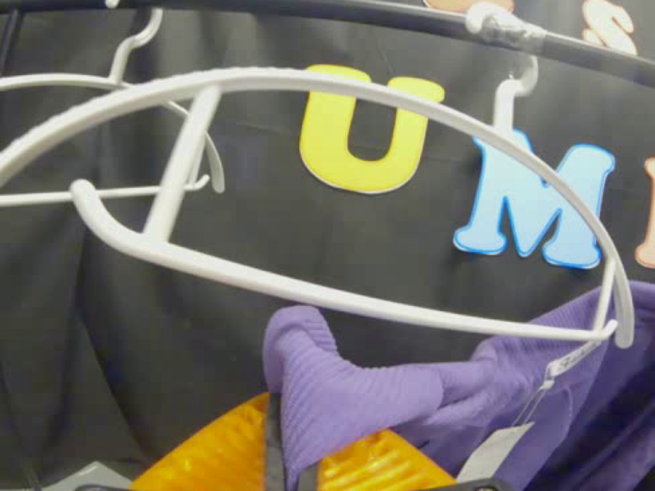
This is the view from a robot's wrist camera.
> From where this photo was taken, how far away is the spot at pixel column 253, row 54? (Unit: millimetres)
910 millimeters.
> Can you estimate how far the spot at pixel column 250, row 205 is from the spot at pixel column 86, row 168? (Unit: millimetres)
446 millimeters.
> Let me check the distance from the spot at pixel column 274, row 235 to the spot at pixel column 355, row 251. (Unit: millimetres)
177 millimeters.
